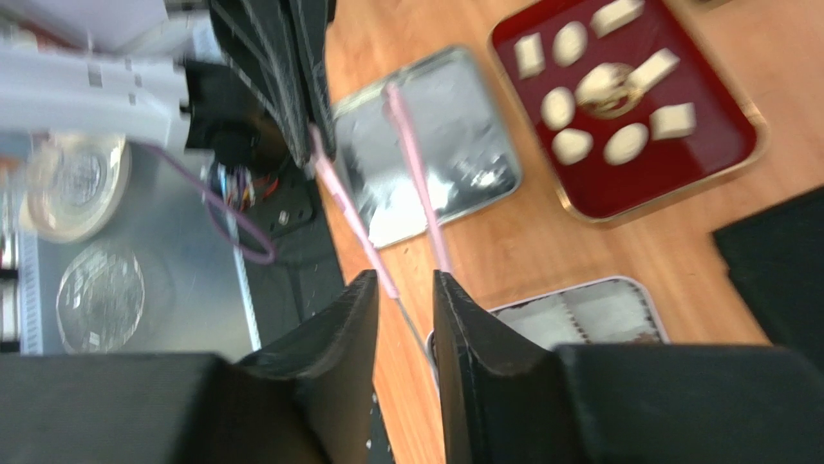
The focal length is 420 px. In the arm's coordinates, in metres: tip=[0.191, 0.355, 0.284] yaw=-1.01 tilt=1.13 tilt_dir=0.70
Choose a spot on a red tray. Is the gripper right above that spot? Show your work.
Red tray: pixel (602, 189)
Where the gripper would land: (488, 308)
Error right in the picture ≈ 0.111 m
Error up in the picture ≈ 0.107 m
Picture right, in the arm's axes = (cos(yaw), sin(yaw)) = (cos(-1.01), sin(-1.01)) = (0.532, -0.847)
Picture up, in the arm's axes = (-sin(yaw), cos(yaw)) = (0.847, 0.532)
Move = error right × picture right + error up × picture up = 0.111 × (0.532, -0.847) + 0.107 × (0.847, 0.532) = (0.150, -0.037) m
New position = tip + move = (0.191, 0.355) + (0.150, -0.037) = (0.341, 0.318) m
Distance to move = √(0.150² + (-0.037)²) = 0.154 m
Lined up (within 0.02 m)? 0.154 ≥ 0.02, so no
